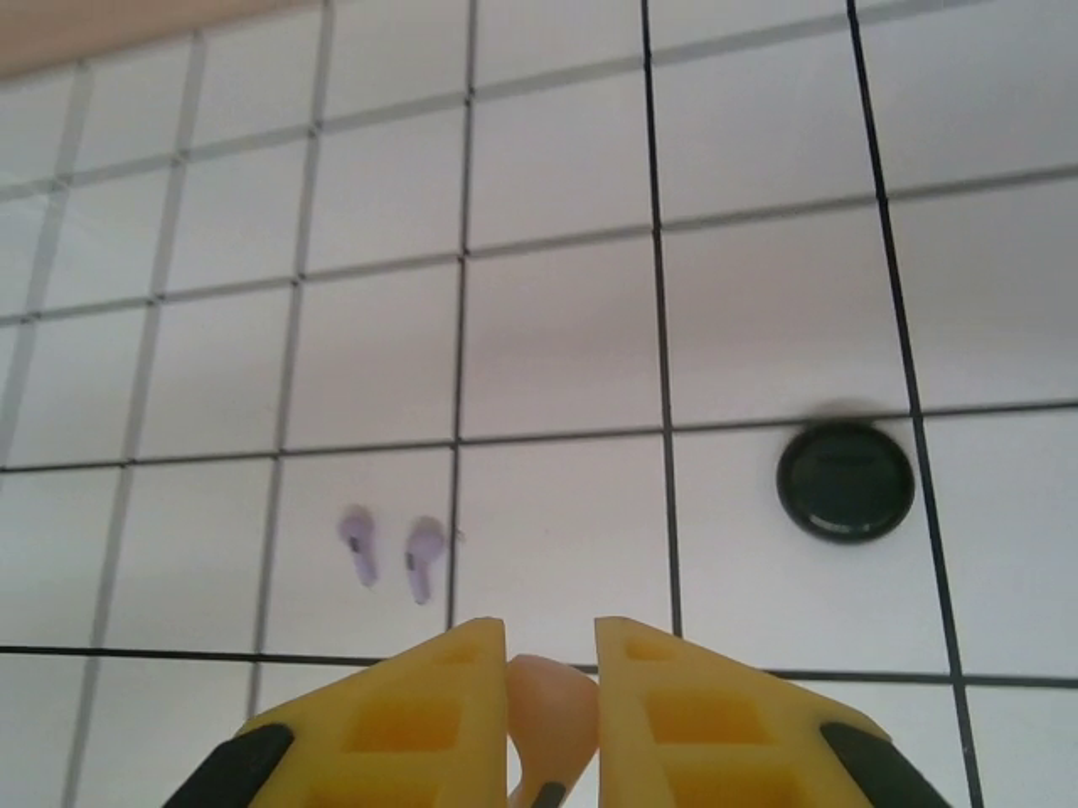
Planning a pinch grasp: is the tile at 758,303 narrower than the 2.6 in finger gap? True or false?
False
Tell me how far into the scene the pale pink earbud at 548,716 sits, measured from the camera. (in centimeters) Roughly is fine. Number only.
9
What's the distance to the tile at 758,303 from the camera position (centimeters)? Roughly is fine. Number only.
30
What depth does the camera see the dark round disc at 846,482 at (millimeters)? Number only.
250
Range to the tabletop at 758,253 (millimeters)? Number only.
304
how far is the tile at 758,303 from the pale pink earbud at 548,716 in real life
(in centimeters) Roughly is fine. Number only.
25
